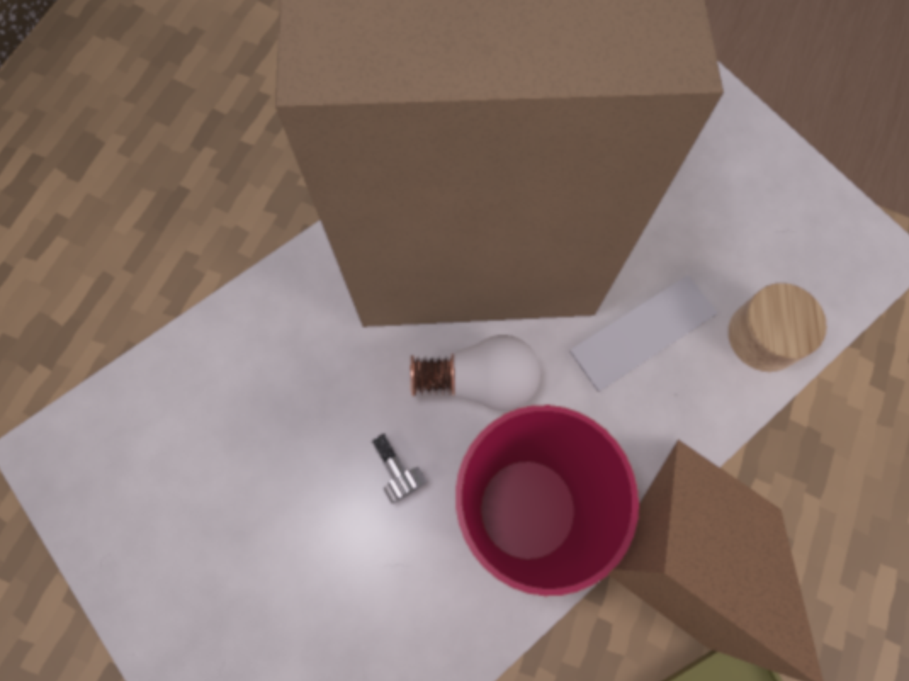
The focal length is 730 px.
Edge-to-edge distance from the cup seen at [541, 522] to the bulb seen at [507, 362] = 23 mm
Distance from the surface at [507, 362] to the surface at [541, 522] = 96 mm
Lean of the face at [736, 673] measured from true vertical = 90°
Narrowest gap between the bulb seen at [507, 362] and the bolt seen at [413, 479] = 26 mm
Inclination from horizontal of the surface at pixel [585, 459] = 82°
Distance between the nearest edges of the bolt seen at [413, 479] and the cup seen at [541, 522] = 29 mm
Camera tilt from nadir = 16°
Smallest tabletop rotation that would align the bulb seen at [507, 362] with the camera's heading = 88°
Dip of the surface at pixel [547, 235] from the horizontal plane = 90°
